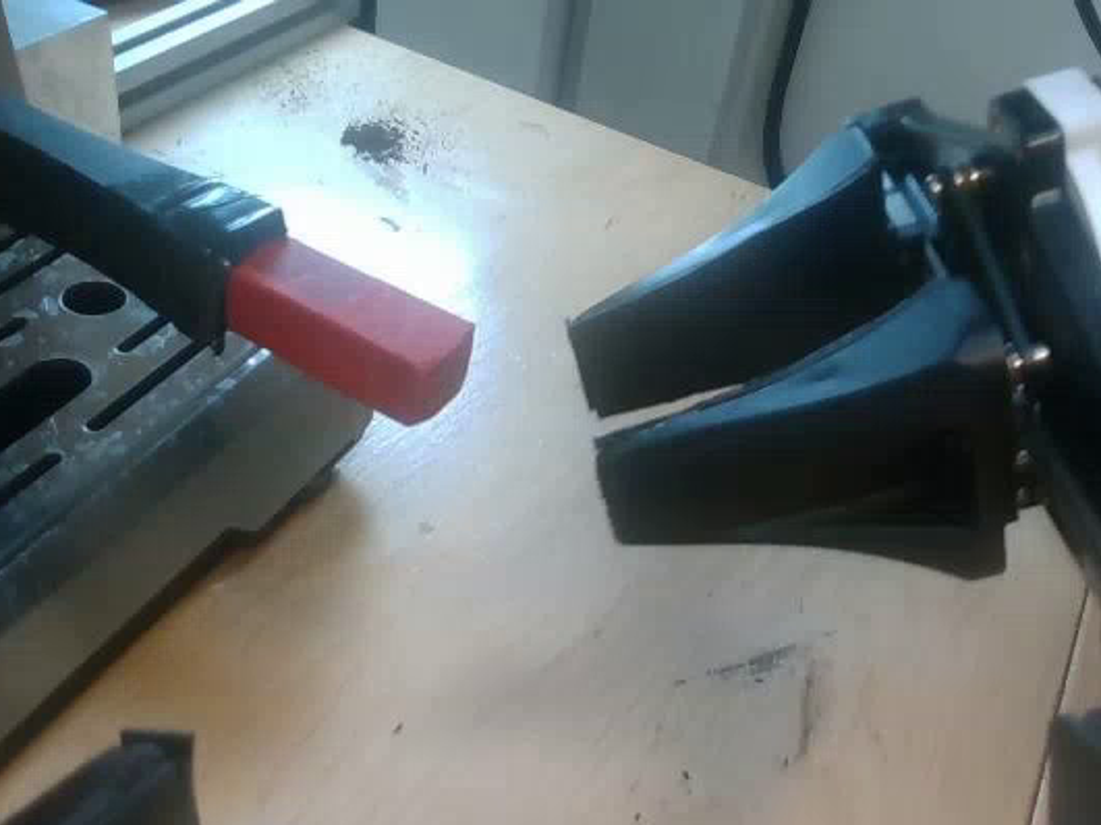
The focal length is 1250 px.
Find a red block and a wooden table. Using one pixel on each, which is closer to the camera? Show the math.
Red block: at (355, 332), depth ≈ 24.8 cm
Wooden table: at (533, 685), depth ≈ 38.7 cm
Depths: 24.8 < 38.7
Closer: red block
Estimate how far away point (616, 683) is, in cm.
39.3
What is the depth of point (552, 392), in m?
0.49
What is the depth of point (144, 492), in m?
0.34
